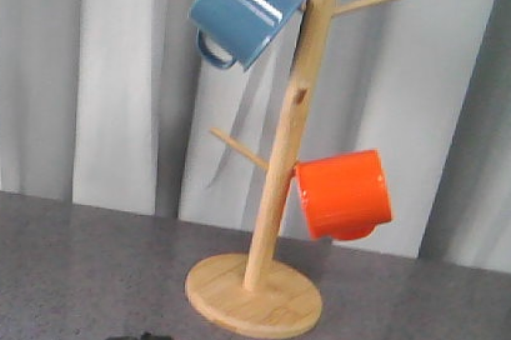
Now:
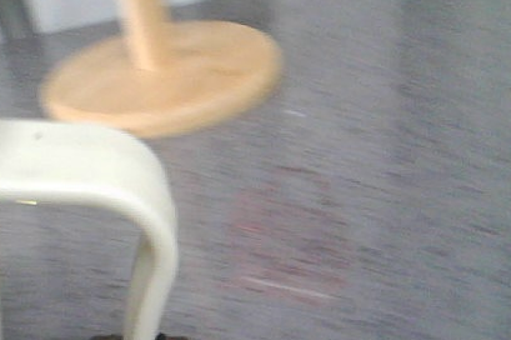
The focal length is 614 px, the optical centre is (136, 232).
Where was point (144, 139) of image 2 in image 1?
[238, 334]
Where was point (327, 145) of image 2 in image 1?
out of view
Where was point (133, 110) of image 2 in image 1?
[237, 316]
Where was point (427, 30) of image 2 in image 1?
[406, 324]
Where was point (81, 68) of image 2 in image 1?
[209, 269]
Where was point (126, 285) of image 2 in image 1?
out of view
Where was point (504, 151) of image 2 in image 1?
out of view
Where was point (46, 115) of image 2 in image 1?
[183, 292]
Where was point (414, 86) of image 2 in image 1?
out of view
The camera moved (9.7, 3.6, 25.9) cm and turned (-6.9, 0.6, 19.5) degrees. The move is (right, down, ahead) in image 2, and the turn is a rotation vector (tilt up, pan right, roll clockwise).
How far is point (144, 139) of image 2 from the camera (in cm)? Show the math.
In image 1: (238, 334)
Lens distortion: small
With the camera's turn undone = (238, 334) rotated by (6.9, -0.6, -19.5) degrees = (246, 222)
Disparity in x = 246 - 144 = 102 px
Pixels from centre = 246 - 136 = 110 px
Depth = (focal length * move right - pixels from centre * move ahead) / disparity = (614 * 9.7 - 110 * 25.9) / 102 = (5955.8 - 2849) / 102 = 3106.8 / 102 = 30.5 cm
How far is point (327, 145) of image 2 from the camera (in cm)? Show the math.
In image 1: out of view, so can't triangulate
Depth by eye ≈ 26.2 cm
